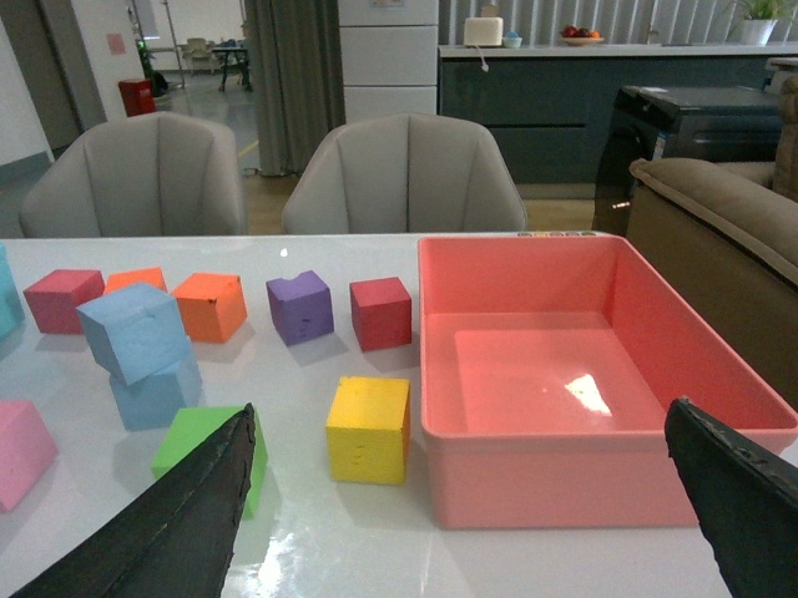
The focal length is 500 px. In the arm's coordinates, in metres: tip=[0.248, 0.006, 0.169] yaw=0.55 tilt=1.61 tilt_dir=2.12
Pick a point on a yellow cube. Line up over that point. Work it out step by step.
Yellow cube: pixel (370, 427)
Spot straight below the gripper: below the image
Offset right in the image ≈ -0.038 m
Offset up in the image ≈ 0.212 m
Image right, in the arm's axes = (cos(yaw), sin(yaw)) = (cos(0.55), sin(0.55)) = (0.853, 0.523)
Image up, in the arm's axes = (-sin(yaw), cos(yaw)) = (-0.523, 0.853)
Move = offset right × image right + offset up × image up = -0.038 × (0.853, 0.523) + 0.212 × (-0.523, 0.853) = (-0.143, 0.161) m
New position = tip + move = (0.248, 0.006) + (-0.143, 0.161) = (0.105, 0.167) m
Length of the move = √((-0.143)² + 0.161²) = 0.215 m
Lined up already (within 0.02 m)? 0.215 ≥ 0.02, so no
